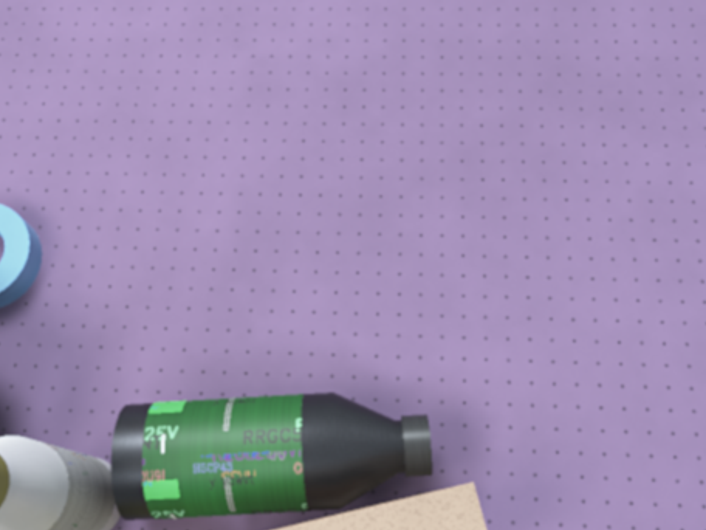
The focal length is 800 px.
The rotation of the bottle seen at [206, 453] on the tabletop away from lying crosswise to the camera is 3°.
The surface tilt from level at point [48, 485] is 73°.
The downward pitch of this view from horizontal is 71°.
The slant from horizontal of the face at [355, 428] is 33°.
